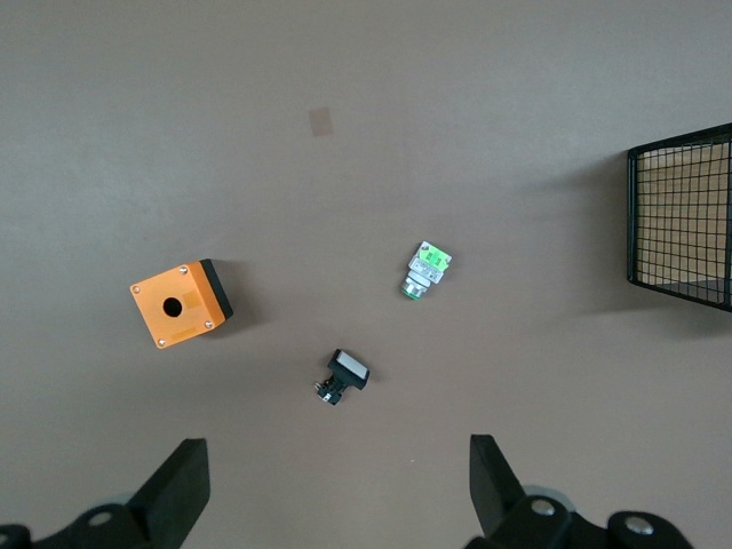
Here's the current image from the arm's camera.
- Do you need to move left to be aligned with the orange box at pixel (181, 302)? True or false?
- true
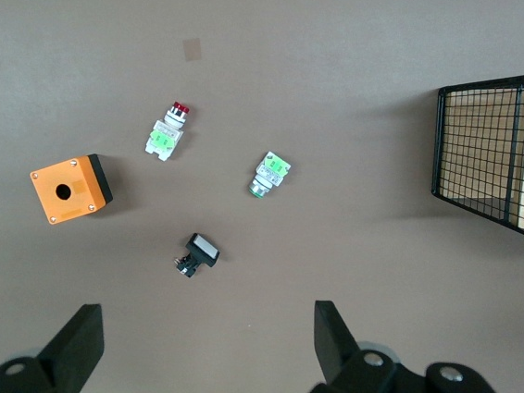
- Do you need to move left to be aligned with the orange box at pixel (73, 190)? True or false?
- true
